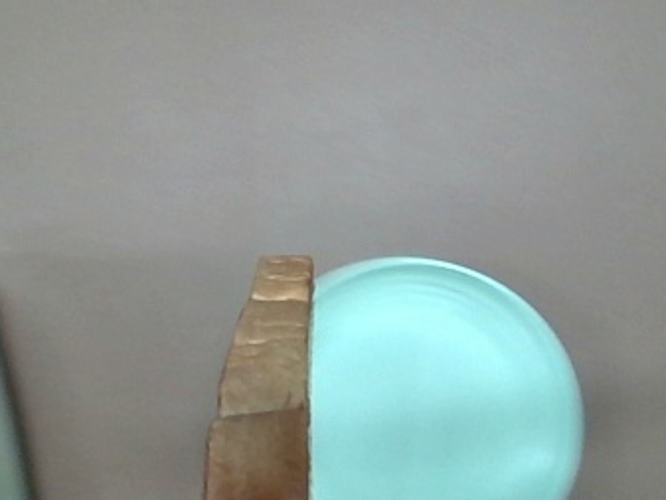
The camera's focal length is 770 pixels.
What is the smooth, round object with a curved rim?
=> It appears to be a plate or a similar shallow dish.
Say the depth of the point at (419, 244). Answer in cm. A rough figure will do. Answer in a sentence.
=> The distance between the camera and the point at (419, 244) comes out to 48 centimetres.
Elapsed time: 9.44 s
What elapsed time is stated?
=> 9.44 s
What's the depth of the point at (12, 360) in this frame? Answer in cm. A rough figure will do. Answer in a sentence.
=> The camera sees the point at (12, 360) at a depth of 49 centimetres.
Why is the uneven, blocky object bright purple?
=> It is brown, not purple.
The point at (459, 342) vs the point @ (263, 447), which is nearer the lens? Answer in a sentence.
=> Comparing the point at (459, 342) with the point @ (263, 447), the nearer to the camera is the point @ (263, 447).
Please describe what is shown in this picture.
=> The picture shows an uneven brown object in front of the left side of a round, pale turquoise dish, against a plain greyish surface.
